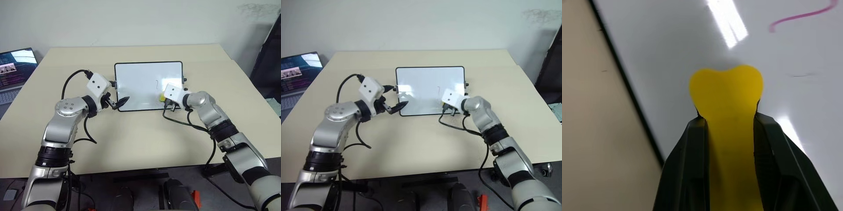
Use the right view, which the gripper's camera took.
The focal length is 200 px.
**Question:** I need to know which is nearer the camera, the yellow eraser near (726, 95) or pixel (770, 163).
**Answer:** pixel (770, 163)

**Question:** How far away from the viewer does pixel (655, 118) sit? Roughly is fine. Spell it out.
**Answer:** eleven centimetres

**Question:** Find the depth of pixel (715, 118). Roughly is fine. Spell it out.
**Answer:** nine centimetres

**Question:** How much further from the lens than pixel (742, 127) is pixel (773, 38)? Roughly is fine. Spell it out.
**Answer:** two centimetres

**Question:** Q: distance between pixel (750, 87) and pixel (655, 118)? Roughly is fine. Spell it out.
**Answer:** six centimetres

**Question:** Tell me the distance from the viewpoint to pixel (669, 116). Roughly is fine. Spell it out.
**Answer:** eleven centimetres

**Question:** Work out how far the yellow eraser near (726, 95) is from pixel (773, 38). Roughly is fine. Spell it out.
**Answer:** five centimetres

